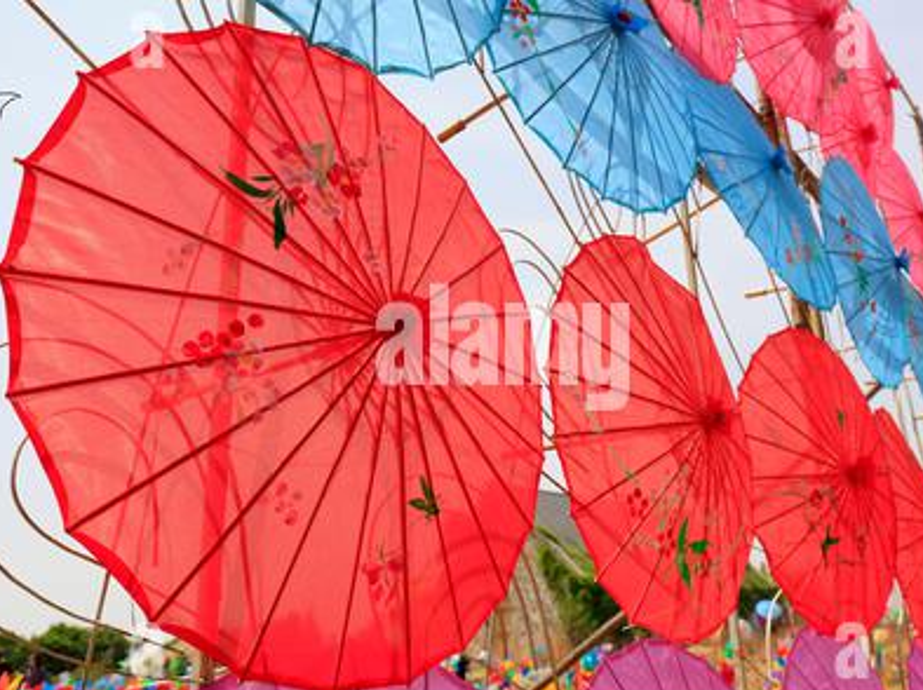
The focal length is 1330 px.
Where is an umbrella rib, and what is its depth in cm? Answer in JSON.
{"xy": [167, 294], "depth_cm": 167.0}
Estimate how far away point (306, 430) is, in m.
1.747
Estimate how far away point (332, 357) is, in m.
1.790
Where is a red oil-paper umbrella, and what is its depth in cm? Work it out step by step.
Pixel: (275, 360)
Endpoints: (149, 45), (402, 679)
Apparent span = sqrt((402 - 149)**2 + (679 - 45)**2) = 683 px
Real span ~ 89.0 cm
Distance = focal length * real span / apparent span = 1330 * 89.0 / 683 = 173.3 cm
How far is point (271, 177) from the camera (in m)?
1.780
